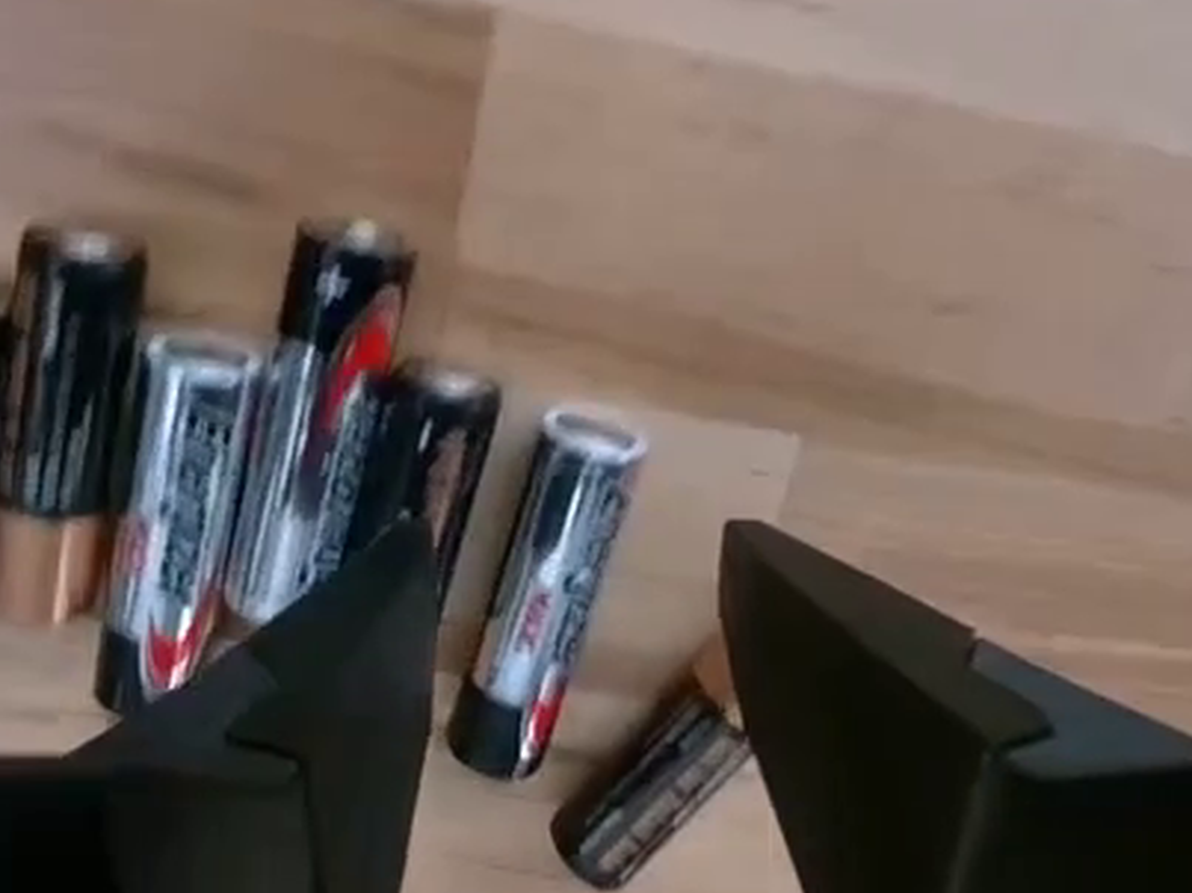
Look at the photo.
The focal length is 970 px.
### If the dark battery near <81, 264> were knocked directly away from the silver-black-red Energizer battery near <350, 270>, would it slide toward the left or right edge of the picture?
Left.

### Dragging the mouse pointer from the dark battery near <81, 264> to the silver-black-red Energizer battery near <350, 270> in this image, which way would it move, right or left?
Right.

